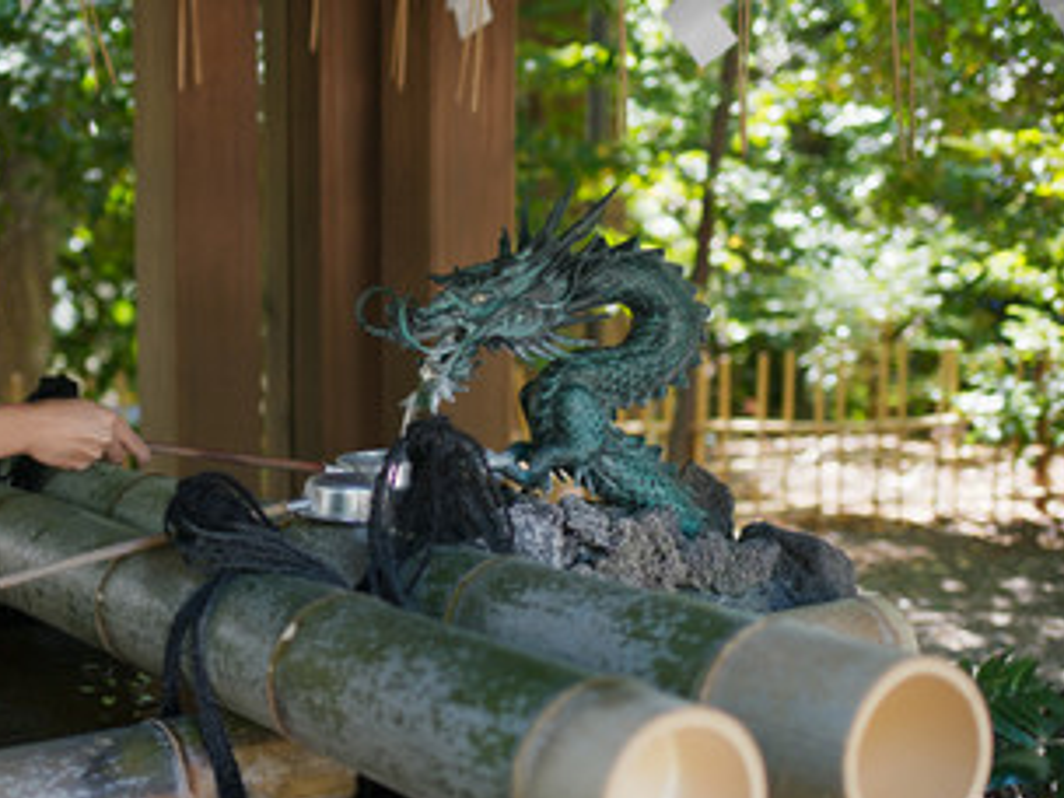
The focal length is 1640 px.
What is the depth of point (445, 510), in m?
1.836
